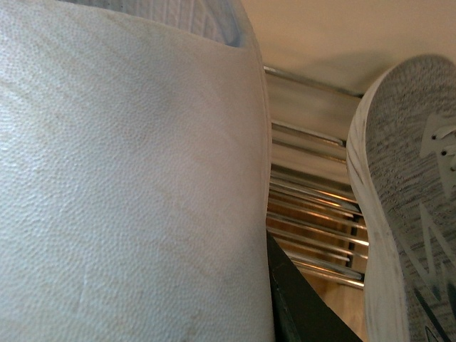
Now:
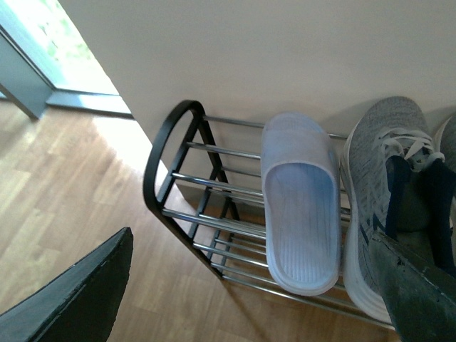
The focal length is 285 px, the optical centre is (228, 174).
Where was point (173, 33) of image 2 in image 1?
out of view
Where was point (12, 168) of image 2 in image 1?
out of view
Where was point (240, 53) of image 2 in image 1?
out of view
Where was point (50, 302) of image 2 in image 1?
on the gripper
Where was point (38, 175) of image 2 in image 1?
out of view
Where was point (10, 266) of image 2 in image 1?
out of view
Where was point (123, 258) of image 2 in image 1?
on the gripper
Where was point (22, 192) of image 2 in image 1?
out of view
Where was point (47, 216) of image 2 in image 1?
out of view
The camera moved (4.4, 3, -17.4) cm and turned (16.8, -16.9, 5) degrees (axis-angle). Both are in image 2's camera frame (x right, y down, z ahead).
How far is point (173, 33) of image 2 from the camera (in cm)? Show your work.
Same point in image 1: out of view, so can't triangulate
Estimated depth ≈ 38.6 cm
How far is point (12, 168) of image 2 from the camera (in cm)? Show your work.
Same point in image 1: out of view, so can't triangulate
Estimated depth ≈ 130.1 cm
